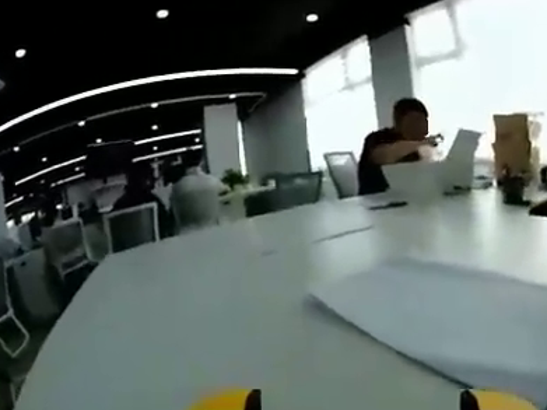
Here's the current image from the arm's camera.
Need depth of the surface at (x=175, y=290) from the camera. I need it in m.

0.475

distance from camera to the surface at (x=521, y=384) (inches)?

4.6

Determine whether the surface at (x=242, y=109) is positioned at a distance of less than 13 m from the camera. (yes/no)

Yes

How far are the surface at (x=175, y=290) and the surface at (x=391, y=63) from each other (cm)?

345.2

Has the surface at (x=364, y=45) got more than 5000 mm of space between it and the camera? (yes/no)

No

